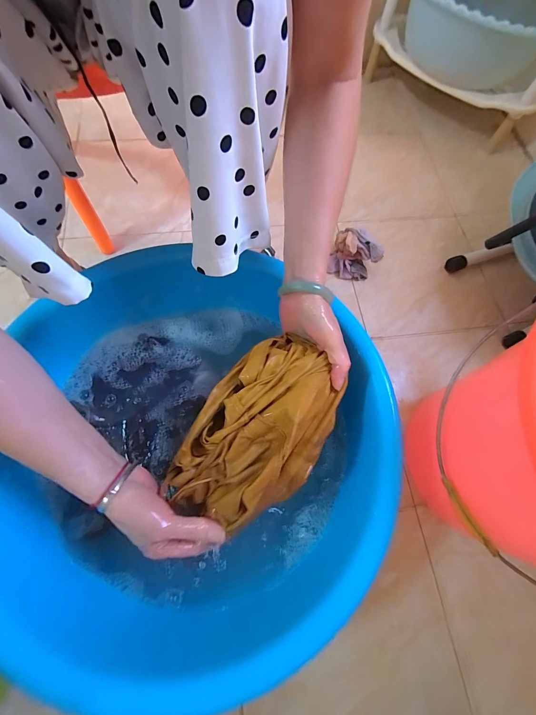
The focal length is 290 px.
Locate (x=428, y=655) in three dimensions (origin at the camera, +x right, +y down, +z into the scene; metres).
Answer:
(0.224, 0.414, 0.404)

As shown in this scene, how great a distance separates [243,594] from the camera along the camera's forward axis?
0.342 meters

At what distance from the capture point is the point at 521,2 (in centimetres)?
71.5

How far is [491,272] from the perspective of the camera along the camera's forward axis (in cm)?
63.7

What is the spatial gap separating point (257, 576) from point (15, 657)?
233 mm

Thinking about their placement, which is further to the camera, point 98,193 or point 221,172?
point 98,193

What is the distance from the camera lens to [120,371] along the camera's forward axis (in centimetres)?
44.9

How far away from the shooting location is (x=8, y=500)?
0.333 meters

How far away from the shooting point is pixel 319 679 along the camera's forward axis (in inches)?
15.40

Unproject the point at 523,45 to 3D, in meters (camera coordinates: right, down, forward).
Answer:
(0.560, -0.682, 0.635)

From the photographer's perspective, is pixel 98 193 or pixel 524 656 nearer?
pixel 524 656

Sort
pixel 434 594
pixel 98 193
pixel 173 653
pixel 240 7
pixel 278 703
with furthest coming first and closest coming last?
pixel 98 193, pixel 434 594, pixel 278 703, pixel 173 653, pixel 240 7

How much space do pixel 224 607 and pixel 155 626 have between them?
0.260ft

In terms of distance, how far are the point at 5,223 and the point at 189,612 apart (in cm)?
42.6

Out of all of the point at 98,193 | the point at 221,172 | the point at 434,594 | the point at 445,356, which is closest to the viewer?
the point at 221,172

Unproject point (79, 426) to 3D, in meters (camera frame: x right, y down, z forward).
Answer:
(-0.188, 0.069, 0.289)

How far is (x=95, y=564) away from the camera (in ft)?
1.158

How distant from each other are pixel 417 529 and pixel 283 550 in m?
0.237

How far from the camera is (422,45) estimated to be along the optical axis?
67.3 centimetres

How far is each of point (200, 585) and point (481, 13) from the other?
107.7 cm

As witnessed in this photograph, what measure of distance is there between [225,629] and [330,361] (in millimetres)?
321

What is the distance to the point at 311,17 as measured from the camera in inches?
8.98

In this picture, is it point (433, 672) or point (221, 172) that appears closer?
point (221, 172)
